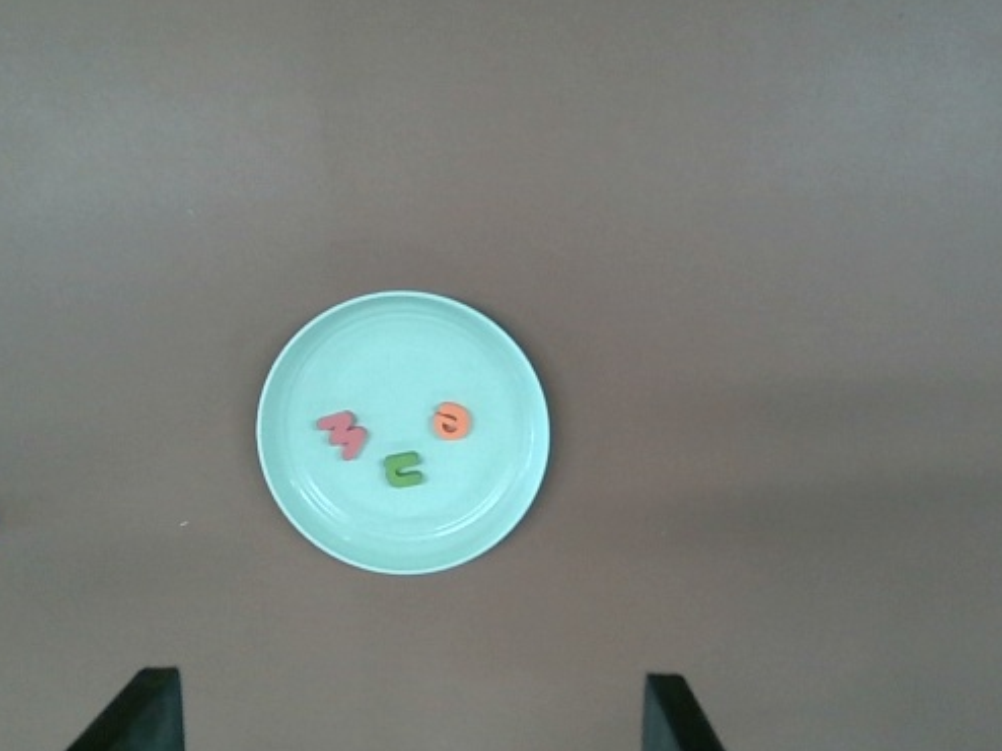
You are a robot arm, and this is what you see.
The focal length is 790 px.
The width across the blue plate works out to 19.8 cm.
